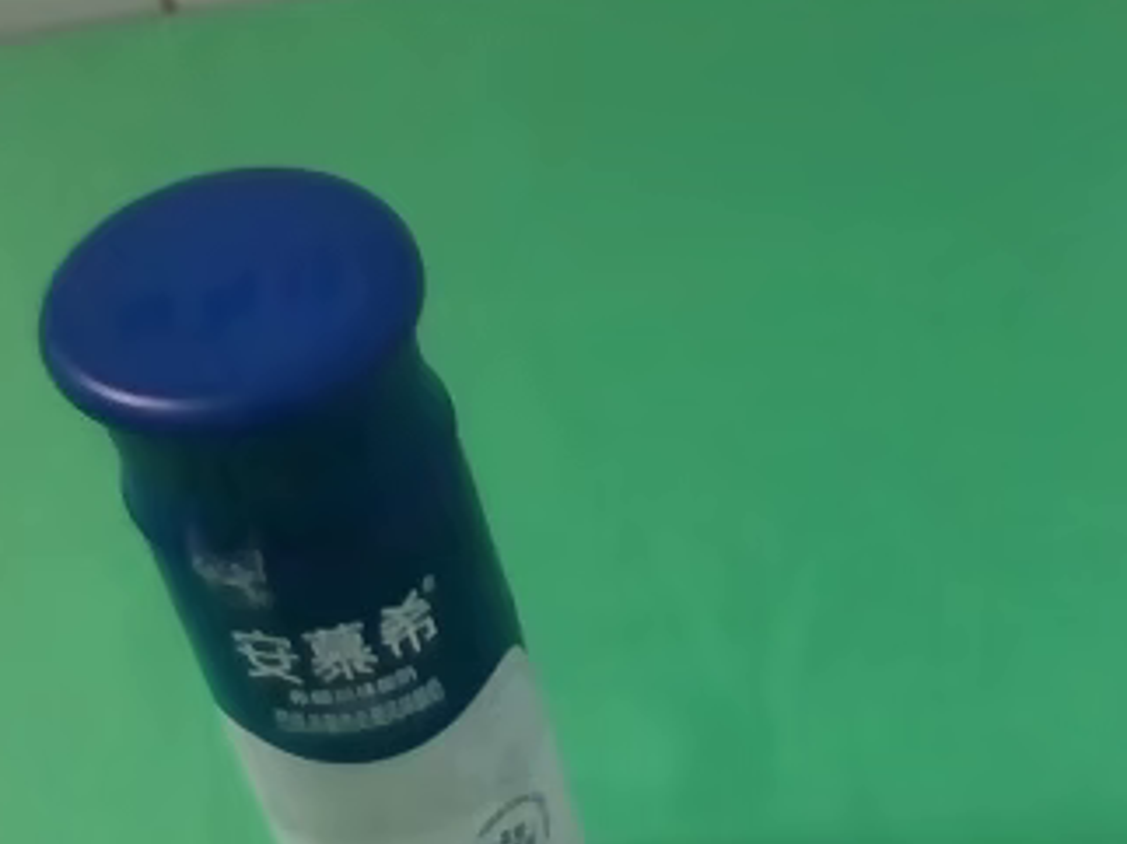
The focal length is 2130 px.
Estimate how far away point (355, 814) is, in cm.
33.5
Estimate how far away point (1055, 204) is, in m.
0.573
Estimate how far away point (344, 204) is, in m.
0.285
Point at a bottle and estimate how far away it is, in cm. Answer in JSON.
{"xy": [229, 320], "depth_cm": 27.2}
